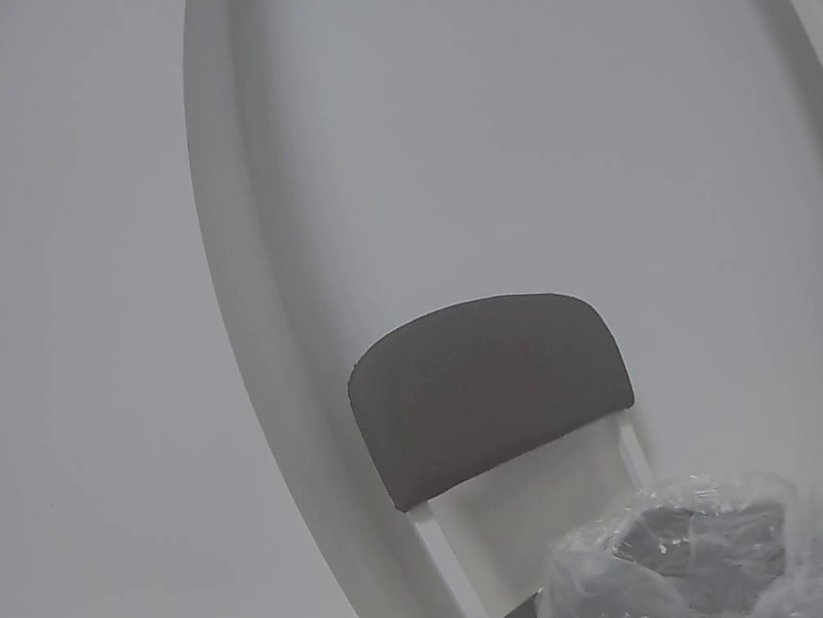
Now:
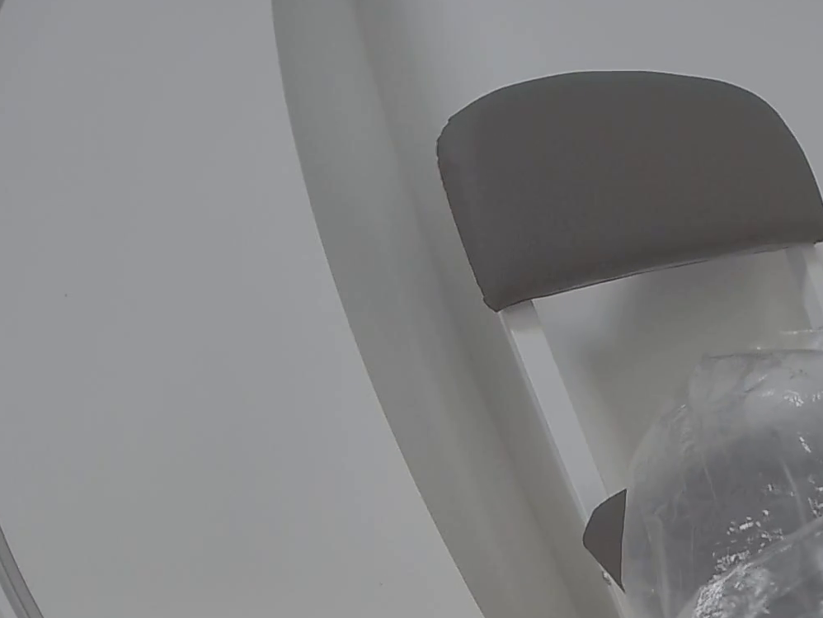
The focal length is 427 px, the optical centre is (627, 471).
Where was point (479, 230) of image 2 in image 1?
[390, 461]
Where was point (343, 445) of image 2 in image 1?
out of view
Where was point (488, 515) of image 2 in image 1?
out of view
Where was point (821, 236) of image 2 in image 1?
[630, 404]
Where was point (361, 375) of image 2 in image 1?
[335, 583]
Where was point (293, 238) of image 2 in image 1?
[274, 495]
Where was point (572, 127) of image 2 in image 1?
[446, 367]
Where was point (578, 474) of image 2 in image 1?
[472, 611]
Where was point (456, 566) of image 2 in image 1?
out of view
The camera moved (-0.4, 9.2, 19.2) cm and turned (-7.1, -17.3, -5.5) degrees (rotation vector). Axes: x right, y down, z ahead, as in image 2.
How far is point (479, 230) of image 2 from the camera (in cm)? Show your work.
Same point in image 1: (390, 461)
Lens distortion: too large to triangulate
Depth by eye ≈ 27.9 cm
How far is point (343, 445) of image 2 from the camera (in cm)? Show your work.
Same point in image 1: out of view, so can't triangulate
Depth by eye ≈ 23.4 cm
